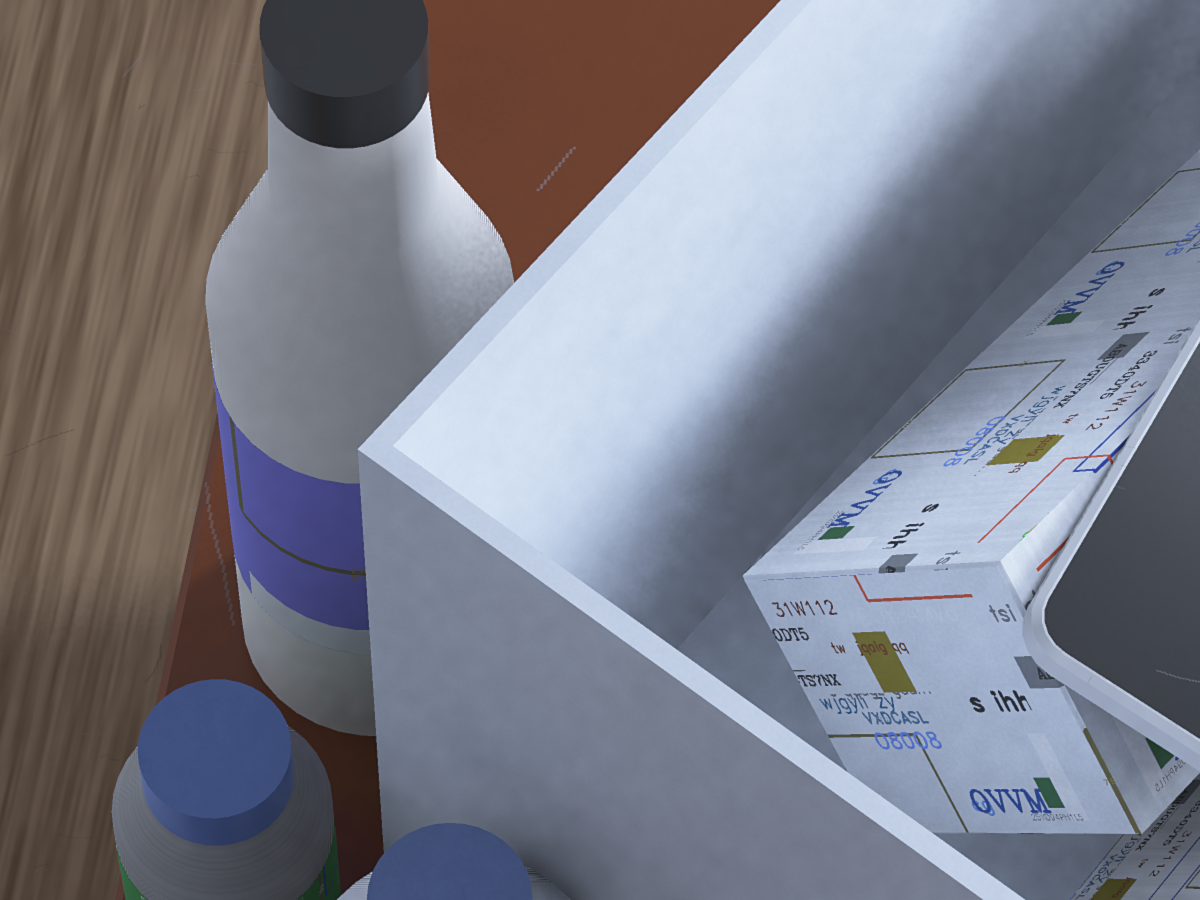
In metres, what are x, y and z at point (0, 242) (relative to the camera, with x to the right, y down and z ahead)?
(-0.252, -0.087, 2.064)

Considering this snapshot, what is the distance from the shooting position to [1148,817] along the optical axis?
3.078 ft

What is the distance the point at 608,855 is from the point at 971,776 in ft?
0.293

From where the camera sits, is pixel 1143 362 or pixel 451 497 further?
pixel 1143 362

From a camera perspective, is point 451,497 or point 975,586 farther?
point 975,586

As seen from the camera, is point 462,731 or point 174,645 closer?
point 462,731

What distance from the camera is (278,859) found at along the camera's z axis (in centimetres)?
97.1

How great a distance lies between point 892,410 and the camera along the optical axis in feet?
3.599

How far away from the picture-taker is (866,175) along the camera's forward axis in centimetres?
98.0

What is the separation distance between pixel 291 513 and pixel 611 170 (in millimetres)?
182

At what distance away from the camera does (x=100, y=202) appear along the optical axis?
2.074 m

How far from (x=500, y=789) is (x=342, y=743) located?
0.144 metres

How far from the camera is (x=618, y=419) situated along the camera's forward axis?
36.98 inches

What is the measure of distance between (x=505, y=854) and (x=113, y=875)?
3.449ft

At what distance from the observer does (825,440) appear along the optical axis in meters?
1.069

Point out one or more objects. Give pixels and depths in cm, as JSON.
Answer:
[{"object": "bottle", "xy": [333, 327], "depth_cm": 92.3}]

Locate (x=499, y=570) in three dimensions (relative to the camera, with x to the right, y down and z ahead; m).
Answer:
(-0.017, 0.021, 0.841)

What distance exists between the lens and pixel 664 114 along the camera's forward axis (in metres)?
1.137
